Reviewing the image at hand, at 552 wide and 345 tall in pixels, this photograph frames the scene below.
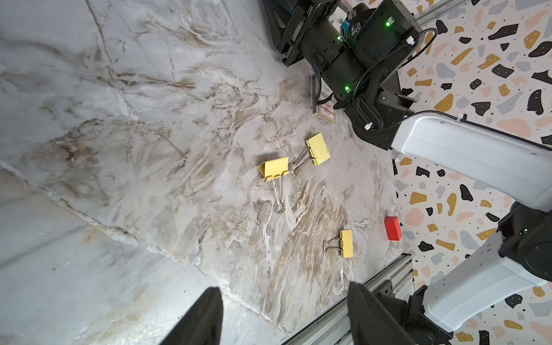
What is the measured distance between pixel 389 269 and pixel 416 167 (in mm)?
341

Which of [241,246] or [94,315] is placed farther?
[241,246]

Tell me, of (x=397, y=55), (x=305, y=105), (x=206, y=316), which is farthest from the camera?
(x=305, y=105)

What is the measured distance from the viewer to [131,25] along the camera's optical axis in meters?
0.23

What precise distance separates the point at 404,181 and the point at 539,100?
37.3 centimetres

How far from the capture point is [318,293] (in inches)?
15.07

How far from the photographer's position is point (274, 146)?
0.35 m

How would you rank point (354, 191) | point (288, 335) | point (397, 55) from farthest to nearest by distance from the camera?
point (354, 191) > point (288, 335) > point (397, 55)

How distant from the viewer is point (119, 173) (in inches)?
8.34

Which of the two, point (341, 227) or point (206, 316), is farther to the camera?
point (341, 227)

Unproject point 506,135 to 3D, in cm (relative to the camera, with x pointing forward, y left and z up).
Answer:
(25.7, -28.5, 4.3)

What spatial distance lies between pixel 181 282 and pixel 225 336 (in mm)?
86

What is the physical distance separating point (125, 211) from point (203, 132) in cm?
11.3

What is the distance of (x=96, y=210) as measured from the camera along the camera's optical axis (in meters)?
0.20

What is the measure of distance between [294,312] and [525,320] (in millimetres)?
698

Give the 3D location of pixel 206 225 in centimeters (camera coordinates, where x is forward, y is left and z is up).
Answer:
(26.2, 8.1, -5.8)

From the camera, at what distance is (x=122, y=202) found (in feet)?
0.69

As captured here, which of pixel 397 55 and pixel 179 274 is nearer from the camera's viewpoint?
pixel 179 274

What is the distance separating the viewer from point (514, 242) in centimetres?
26.7

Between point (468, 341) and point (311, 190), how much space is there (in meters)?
0.74

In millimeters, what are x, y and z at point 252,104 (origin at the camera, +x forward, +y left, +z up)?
(332, 35, 96)

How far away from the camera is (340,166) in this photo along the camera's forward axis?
1.594 ft

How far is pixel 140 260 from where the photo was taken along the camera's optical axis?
215 millimetres
